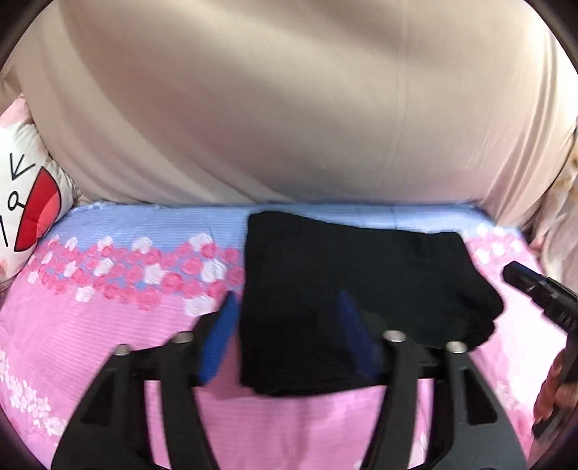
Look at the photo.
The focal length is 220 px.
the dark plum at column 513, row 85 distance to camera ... No dark plum in view
